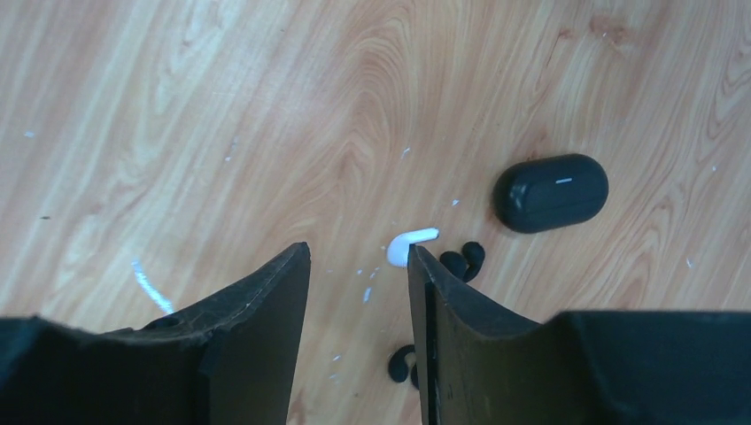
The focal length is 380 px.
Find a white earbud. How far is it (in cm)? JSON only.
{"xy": [398, 252], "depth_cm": 20.6}
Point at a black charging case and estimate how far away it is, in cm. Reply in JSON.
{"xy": [551, 189], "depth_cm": 19.7}
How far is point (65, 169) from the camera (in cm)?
17.1
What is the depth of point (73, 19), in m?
0.166
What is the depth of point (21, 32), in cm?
16.2
